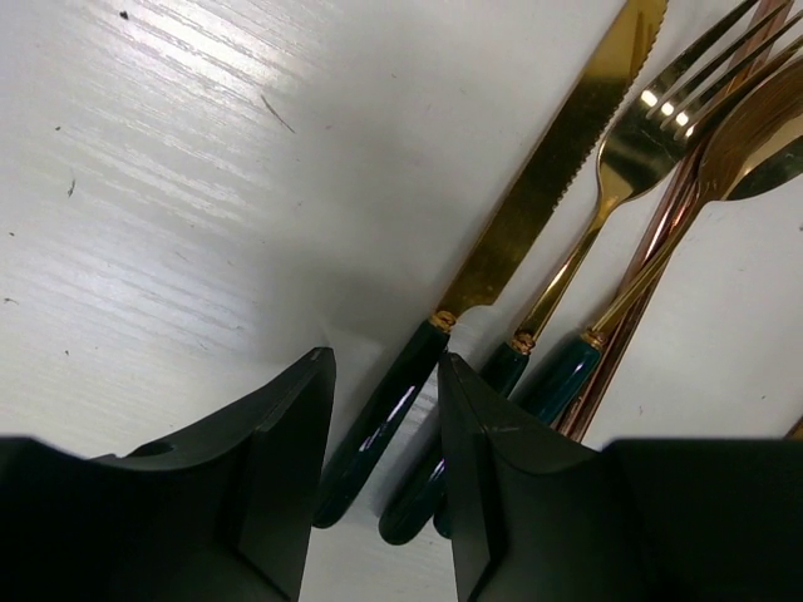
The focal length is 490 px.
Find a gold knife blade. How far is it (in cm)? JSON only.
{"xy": [609, 74], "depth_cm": 13.1}
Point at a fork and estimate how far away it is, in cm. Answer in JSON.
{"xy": [673, 112], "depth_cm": 13.6}
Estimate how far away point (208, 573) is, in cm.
6.3
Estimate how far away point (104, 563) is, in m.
0.042
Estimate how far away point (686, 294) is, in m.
0.160
